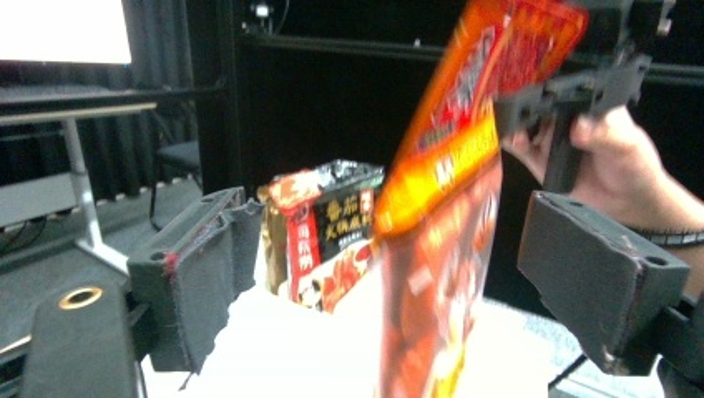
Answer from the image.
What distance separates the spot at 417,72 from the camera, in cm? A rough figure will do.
The camera is 114 cm from the spot at 417,72.
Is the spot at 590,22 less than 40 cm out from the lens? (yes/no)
yes
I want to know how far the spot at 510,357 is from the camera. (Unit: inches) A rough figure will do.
Estimated at 18 in.
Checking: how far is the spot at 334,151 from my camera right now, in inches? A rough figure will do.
About 54 in.
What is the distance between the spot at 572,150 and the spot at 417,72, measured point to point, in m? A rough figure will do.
Roughly 0.95 m in a straight line.
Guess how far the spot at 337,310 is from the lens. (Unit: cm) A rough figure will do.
The camera is 46 cm from the spot at 337,310.
